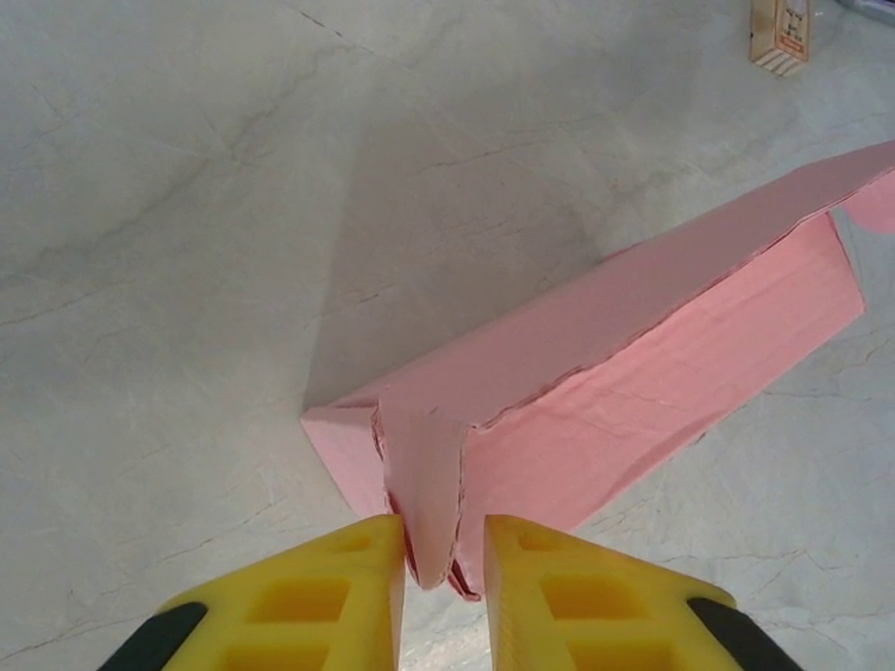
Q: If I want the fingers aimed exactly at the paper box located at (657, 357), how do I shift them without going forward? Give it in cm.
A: right: 5.1 cm, up: 1.1 cm
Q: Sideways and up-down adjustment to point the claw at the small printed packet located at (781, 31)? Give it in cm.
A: right: 19.1 cm, up: 9.3 cm
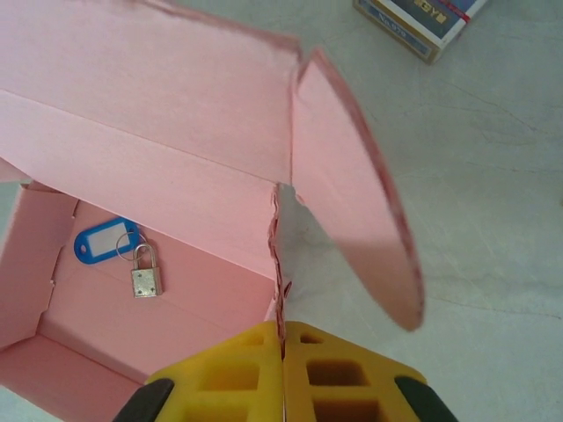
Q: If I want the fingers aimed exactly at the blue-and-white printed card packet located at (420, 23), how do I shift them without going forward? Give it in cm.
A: right: 7.1 cm, up: 8.2 cm
